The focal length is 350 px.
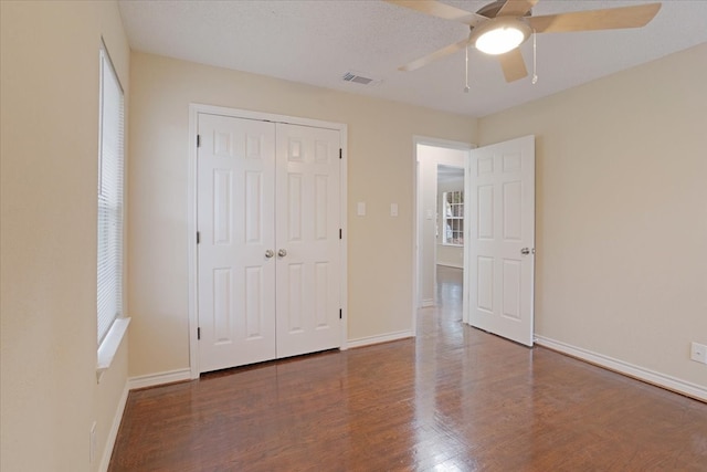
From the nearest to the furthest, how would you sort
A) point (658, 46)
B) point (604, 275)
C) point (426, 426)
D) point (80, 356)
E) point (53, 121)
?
point (53, 121) < point (80, 356) < point (426, 426) < point (658, 46) < point (604, 275)

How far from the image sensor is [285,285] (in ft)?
10.2

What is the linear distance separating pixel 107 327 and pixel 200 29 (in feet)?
6.36

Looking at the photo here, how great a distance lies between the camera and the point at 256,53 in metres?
2.60

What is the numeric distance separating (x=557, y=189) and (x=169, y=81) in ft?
11.5

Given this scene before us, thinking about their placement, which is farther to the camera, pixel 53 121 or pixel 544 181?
pixel 544 181

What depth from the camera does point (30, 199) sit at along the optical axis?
3.00 feet

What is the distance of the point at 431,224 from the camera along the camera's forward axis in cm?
538

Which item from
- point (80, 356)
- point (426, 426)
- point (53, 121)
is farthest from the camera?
point (426, 426)

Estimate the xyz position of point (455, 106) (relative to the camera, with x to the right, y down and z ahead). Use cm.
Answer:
(110, -139, 379)

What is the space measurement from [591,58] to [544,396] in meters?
2.51

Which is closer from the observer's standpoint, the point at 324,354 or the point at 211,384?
the point at 211,384

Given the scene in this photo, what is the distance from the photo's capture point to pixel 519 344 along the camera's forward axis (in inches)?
139

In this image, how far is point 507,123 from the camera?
386cm

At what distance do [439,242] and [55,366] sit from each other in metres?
9.41

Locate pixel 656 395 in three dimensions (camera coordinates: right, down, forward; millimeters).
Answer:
(2156, 1131, 2506)

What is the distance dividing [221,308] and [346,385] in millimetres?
1165

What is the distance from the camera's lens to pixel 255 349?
9.82ft

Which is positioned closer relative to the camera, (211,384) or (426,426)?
(426,426)

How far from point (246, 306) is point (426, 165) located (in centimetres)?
348

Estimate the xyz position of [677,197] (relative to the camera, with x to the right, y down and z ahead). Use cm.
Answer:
(236, -28, 257)

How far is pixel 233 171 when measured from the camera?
2871 mm

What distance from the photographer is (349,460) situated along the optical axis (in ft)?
5.90
